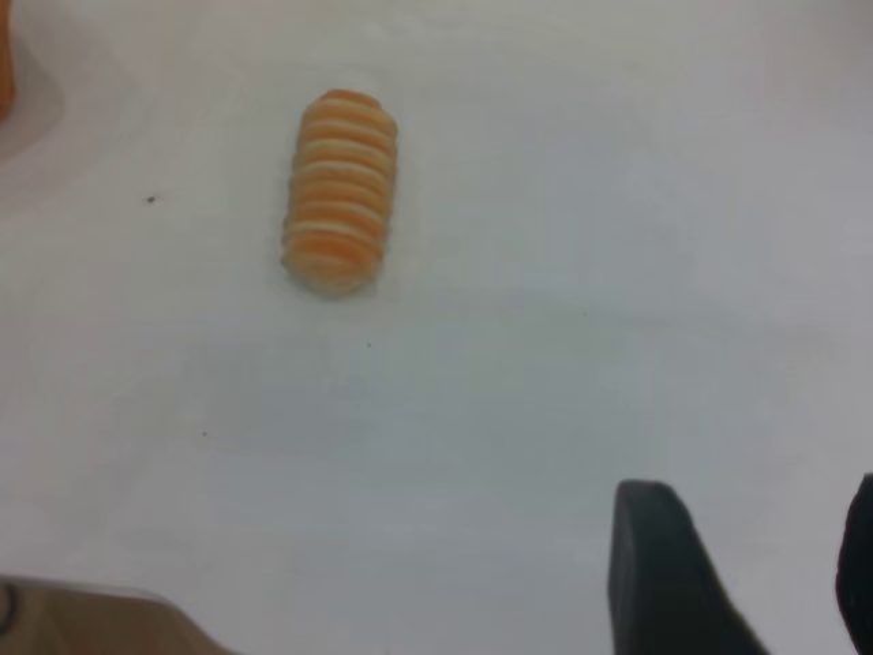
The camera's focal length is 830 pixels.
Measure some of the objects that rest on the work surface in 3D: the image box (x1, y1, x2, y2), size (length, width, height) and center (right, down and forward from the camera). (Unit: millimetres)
- orange striped bread roll: [282, 90, 397, 295]; [136, 60, 41]; [-57, -84, 518] mm

